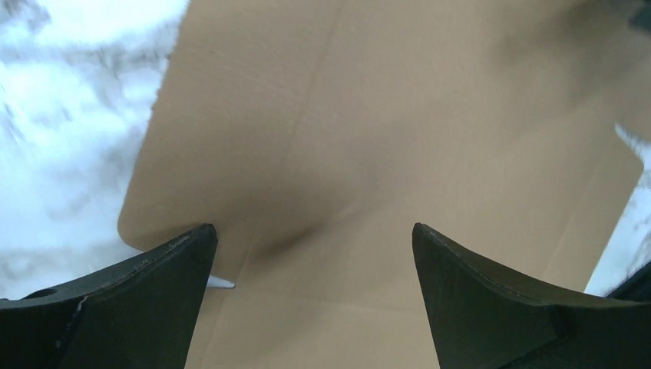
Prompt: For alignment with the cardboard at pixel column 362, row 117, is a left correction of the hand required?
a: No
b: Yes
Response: a

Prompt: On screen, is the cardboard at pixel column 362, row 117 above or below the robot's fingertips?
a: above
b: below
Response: a

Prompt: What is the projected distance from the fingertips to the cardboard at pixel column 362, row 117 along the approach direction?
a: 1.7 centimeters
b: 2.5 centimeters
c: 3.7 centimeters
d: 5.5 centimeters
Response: d

